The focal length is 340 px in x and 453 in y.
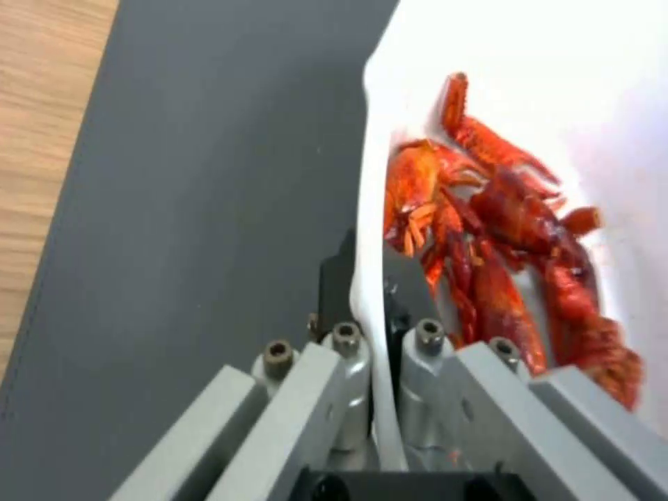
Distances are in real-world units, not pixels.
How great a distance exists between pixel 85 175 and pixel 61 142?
0.064 feet

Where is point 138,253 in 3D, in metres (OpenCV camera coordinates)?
(-0.089, 0.001, 0.154)

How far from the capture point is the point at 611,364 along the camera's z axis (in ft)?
0.493

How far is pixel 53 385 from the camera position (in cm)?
13.1

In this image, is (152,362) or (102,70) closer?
(152,362)

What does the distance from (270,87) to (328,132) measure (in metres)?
0.040

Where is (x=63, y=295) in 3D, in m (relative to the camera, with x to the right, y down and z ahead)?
(-0.115, 0.014, 0.142)

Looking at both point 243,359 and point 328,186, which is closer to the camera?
point 243,359

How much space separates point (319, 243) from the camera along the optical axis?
179mm

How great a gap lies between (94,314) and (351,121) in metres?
0.154

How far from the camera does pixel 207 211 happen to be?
16.9 centimetres

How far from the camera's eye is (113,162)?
16.4 centimetres

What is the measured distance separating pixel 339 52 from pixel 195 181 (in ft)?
0.382

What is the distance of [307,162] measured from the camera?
0.193m

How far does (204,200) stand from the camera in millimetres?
170

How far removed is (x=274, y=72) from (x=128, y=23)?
0.084 meters

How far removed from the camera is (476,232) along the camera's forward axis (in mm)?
178

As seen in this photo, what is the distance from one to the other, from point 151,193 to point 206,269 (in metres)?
0.040

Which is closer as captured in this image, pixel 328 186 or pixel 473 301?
pixel 473 301

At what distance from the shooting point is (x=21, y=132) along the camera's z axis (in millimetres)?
160

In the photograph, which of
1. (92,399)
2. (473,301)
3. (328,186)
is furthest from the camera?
(328,186)

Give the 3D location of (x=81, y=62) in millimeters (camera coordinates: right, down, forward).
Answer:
(-134, -75, 178)

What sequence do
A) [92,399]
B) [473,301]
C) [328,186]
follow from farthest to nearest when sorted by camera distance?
[328,186] > [473,301] > [92,399]
